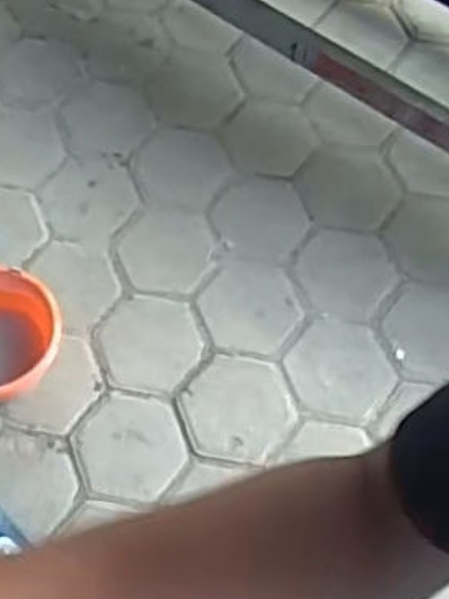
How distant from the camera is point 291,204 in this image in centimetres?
181.1

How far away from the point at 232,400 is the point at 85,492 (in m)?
0.306

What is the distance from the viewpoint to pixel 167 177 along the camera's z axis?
1.809 meters

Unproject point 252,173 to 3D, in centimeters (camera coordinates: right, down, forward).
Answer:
(5.4, -25.1, 183.2)

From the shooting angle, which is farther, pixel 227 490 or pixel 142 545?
pixel 227 490

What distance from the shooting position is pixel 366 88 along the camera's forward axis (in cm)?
178.9

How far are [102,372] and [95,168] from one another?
1.487ft

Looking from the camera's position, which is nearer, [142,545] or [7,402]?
[142,545]

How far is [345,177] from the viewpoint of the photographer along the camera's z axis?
184.3cm

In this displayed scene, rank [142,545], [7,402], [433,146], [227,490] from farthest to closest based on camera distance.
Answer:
[433,146] → [7,402] → [227,490] → [142,545]

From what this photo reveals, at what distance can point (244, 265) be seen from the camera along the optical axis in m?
1.747

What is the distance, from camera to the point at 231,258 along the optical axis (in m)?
1.756

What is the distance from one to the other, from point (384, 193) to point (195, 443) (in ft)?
2.074

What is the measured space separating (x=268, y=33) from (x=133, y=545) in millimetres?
1629

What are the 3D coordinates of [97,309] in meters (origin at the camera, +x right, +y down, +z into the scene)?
(-0.246, 0.019, 1.746)

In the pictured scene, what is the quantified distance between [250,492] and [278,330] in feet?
4.327

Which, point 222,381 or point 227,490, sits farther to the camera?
point 222,381

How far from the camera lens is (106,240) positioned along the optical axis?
1.772 m

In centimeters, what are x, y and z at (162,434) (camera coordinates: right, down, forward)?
(-11.0, 24.0, 161.1)

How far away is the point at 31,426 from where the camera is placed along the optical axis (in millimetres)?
1592

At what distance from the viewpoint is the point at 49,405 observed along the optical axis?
159.4 cm

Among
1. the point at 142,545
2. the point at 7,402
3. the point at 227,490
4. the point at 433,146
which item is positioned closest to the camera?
the point at 142,545

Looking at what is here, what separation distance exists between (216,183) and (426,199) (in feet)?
1.356
